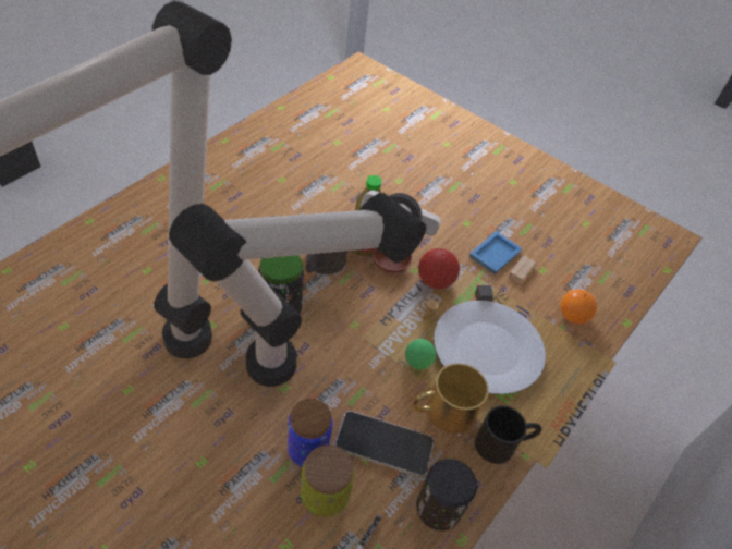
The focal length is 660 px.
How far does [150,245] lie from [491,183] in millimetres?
793

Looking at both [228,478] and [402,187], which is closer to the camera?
[228,478]

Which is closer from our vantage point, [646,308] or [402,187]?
[646,308]

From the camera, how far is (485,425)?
3.584 feet

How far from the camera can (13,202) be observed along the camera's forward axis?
2.292 meters

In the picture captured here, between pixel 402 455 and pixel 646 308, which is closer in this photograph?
pixel 402 455

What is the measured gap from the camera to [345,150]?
5.287 ft

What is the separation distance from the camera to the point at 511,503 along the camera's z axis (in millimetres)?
1794

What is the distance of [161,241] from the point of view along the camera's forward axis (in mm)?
1367

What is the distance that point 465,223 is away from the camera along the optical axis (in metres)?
1.492

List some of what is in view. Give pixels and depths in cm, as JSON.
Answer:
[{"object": "block", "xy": [522, 269], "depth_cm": 139.9}, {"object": "jar", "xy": [327, 480], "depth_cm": 97.2}, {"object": "can", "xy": [446, 493], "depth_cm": 97.3}, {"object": "ball", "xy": [421, 354], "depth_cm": 119.4}]

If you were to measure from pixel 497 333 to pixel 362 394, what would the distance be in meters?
0.300

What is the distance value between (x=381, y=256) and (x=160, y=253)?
458 mm

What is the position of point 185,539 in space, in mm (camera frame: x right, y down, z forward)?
(-273, 402, 993)

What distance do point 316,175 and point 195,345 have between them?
548 mm

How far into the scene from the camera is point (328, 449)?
3.294 feet

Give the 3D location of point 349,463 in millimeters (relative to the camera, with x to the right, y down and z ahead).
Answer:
(-25, 282, 993)

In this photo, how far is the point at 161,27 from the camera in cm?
80.0
